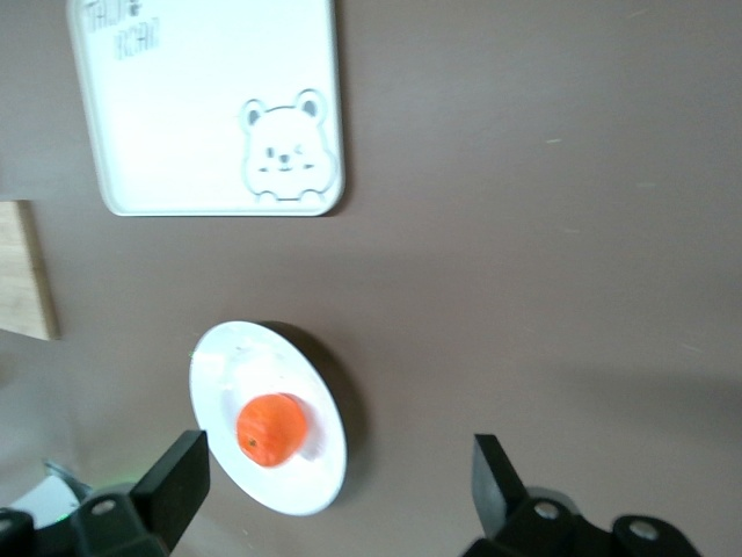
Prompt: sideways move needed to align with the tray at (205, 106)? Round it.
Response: Left by 0.16 m.

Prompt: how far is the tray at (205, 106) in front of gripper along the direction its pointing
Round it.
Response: About 0.33 m.

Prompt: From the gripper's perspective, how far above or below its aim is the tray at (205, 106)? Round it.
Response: Up by 0.21 m.

